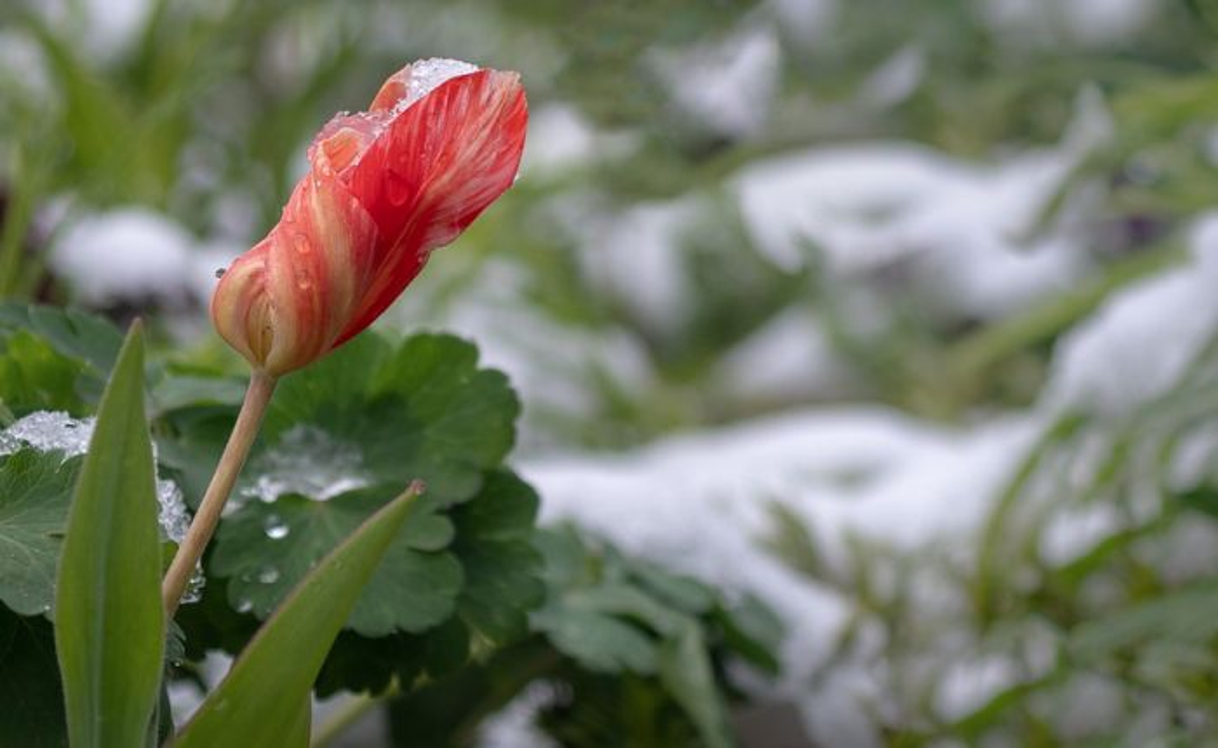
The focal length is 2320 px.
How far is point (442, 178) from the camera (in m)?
0.360
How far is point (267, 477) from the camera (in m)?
0.450
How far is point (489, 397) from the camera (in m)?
0.465
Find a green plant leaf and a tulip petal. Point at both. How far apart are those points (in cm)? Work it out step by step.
Green plant leaf: pixel (402, 411), depth ≈ 46.4 cm
Tulip petal: pixel (435, 174), depth ≈ 36.0 cm
Difference across the image ≈ 4.1 cm
Depth difference = 46.4 - 36.0 = 10.4 cm
Total distance = √(difference across the image² + depth difference²) = √(4.1² + 10.4²) = 11.2 cm
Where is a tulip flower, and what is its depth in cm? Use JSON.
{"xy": [355, 237], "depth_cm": 35.6}
